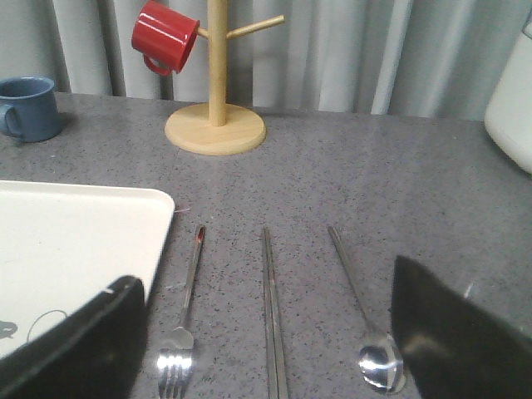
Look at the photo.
Would the hand remain short of the spoon at (381, 365) following a 7.2 cm forward move along its axis? Write 1 for yes and 0 for no. Answer: 1
Question for the scene: gripper goes 8 cm ahead in its facing direction — is the fork at (174, 362) still beyond it? Write 1 for yes and 0 for no. Answer: 1
Is the spoon at (381, 365) leftwards compared to the claw? Write 1 for yes and 0 for no. Answer: 0
right shift needed to reach the fork at (174, 362)? Write 1 for yes and 0 for no. Answer: 0
